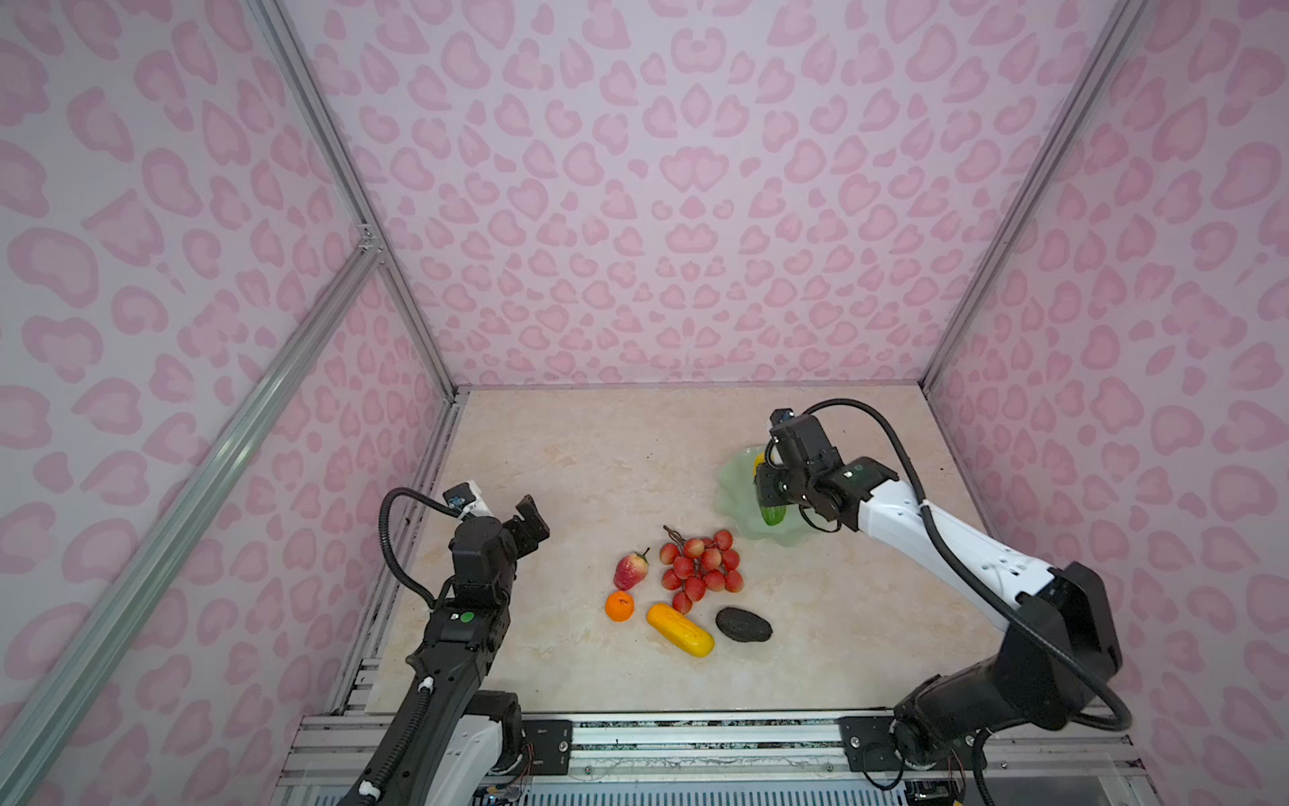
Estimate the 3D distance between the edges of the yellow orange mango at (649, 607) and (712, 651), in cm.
12.5
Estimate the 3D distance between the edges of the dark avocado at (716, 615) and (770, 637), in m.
0.093
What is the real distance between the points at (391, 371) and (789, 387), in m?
0.899
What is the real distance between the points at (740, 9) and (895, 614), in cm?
99.0
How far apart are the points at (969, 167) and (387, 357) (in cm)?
115.5
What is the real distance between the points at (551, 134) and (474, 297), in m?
0.379
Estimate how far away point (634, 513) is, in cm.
101.2
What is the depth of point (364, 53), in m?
0.752
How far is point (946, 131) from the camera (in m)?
0.842
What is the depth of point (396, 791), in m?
0.429
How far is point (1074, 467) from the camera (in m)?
0.853
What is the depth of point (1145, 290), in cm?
72.4
